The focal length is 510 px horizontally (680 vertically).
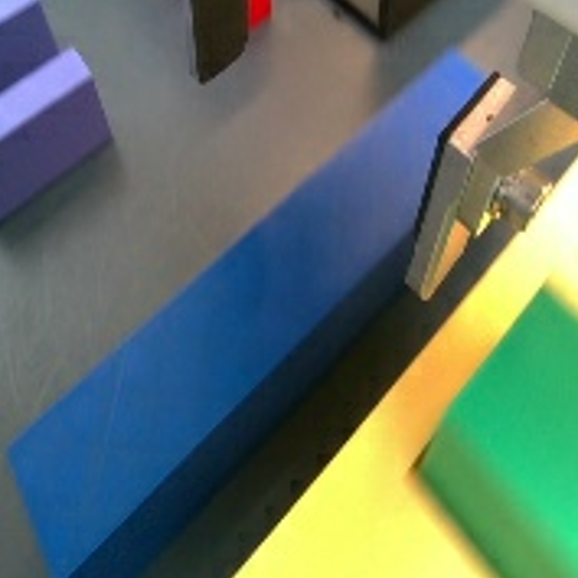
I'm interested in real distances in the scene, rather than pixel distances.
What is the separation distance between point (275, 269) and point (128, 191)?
0.10 metres

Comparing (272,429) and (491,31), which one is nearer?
(272,429)

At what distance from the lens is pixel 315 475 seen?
0.18m

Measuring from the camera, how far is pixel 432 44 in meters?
0.27

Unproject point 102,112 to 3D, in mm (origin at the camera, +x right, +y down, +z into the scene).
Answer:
(-90, -64, 243)

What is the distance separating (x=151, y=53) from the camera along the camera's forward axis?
0.28m

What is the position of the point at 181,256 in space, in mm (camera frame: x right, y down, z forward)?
(-47, -11, 222)

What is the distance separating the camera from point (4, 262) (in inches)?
8.86

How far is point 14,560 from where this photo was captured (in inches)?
6.86

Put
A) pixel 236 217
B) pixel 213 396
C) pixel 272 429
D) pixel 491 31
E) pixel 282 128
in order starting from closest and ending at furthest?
1. pixel 213 396
2. pixel 272 429
3. pixel 236 217
4. pixel 282 128
5. pixel 491 31

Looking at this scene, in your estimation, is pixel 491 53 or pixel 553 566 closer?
pixel 553 566

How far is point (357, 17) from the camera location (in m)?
0.28

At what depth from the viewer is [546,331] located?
0.11 metres

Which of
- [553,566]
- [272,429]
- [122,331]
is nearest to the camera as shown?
[553,566]

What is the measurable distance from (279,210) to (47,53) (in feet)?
0.58

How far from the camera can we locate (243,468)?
0.18 m

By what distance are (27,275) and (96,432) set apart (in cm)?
9.7

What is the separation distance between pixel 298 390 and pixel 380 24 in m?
0.17

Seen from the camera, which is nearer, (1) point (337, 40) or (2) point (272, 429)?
(2) point (272, 429)

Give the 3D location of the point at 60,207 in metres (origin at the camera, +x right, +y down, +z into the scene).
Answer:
(-0.107, -0.029, 0.236)

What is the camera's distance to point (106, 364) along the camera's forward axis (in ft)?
0.53

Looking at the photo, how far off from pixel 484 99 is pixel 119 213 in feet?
0.56

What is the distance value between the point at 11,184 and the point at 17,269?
0.03 metres
